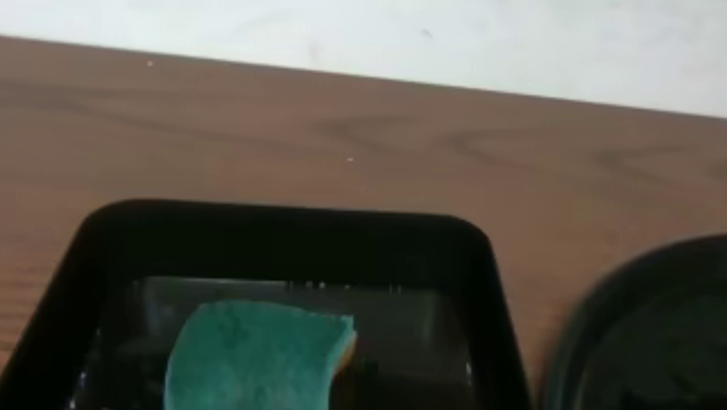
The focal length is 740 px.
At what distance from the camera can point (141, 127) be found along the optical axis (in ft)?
1.670

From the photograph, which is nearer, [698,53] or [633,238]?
[633,238]

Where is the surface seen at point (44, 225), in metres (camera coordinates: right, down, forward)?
(-0.166, 0.011, 0.411)

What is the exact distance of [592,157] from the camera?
0.526 meters

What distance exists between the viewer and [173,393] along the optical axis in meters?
0.284

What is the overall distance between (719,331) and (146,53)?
475 mm

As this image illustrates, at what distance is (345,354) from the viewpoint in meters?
0.306

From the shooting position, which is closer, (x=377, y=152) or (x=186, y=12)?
(x=377, y=152)

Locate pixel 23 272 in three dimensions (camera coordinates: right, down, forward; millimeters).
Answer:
(-162, 33, 377)

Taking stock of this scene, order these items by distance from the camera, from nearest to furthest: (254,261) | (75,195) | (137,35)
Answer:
1. (254,261)
2. (75,195)
3. (137,35)

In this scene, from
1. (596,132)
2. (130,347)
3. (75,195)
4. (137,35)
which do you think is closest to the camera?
(130,347)

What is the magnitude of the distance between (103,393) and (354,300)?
0.120m

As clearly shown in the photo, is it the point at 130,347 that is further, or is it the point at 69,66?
the point at 69,66

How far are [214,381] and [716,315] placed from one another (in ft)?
0.856

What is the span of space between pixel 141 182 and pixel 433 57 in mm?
260

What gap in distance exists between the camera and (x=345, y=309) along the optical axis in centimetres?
36.4

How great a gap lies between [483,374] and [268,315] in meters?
0.098

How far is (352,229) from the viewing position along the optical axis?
14.28 inches

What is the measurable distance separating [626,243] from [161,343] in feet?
0.882

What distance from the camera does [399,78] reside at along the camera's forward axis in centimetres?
60.9

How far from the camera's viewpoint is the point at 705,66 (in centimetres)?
58.4

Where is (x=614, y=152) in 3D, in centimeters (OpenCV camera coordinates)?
(19.0, -3.9, 53.6)

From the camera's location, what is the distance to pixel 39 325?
29.1cm
